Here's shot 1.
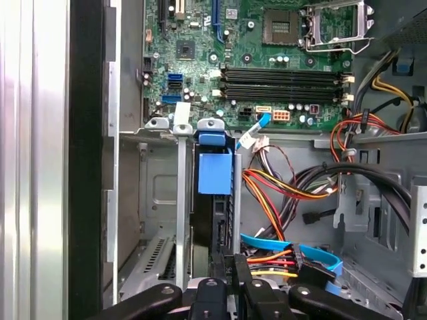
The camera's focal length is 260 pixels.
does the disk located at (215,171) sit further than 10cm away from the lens Yes.
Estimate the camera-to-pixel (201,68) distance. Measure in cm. Pixel (201,68) sits about 30.5cm away.
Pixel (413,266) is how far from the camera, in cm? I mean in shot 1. Somewhere near 17.2cm.
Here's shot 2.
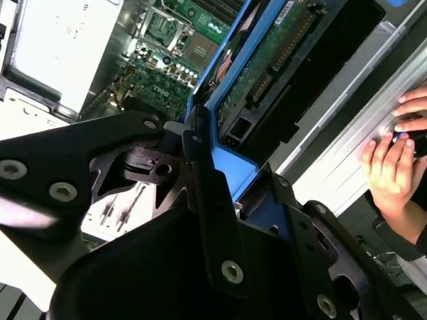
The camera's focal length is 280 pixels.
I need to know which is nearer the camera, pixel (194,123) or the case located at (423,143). The nearer one is pixel (194,123).
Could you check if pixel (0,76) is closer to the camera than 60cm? Yes.
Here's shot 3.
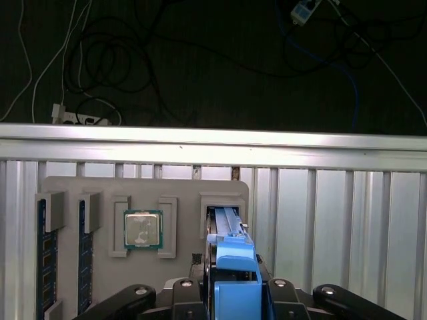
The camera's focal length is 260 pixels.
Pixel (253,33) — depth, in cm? Close to 108.8cm.
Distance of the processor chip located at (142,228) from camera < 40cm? Yes.
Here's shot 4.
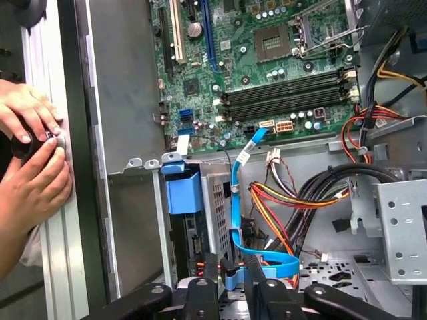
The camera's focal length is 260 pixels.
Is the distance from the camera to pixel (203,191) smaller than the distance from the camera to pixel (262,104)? Yes.
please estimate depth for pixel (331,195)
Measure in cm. Depth: 29.4cm.
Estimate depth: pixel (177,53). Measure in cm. Pixel (177,53) sits about 34.0cm away.
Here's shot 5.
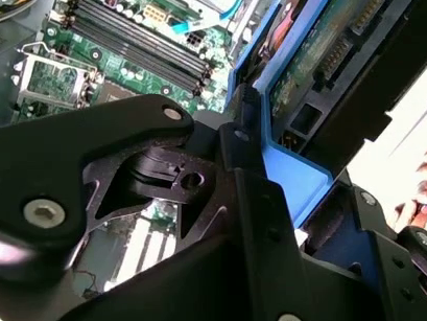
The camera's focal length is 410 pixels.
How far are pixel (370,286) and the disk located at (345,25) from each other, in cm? About 7.6cm.
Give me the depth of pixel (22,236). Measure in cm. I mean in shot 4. The camera is 43.8cm from pixel (22,236).
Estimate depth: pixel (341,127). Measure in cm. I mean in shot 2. Maybe 30.8cm.
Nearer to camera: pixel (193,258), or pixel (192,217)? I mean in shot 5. That's pixel (193,258).
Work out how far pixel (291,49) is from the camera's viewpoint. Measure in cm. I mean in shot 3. Its depth is about 109.3cm.
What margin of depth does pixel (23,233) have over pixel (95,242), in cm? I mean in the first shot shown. 17.0cm.
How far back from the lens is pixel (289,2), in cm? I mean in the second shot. About 12.0cm.
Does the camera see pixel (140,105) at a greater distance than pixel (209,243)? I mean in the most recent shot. Yes.
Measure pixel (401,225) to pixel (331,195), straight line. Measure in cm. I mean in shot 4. That's roughly 14.2cm.
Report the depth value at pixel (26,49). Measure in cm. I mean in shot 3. Around 109.7cm.
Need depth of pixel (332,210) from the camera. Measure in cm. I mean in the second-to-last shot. 31.2cm.
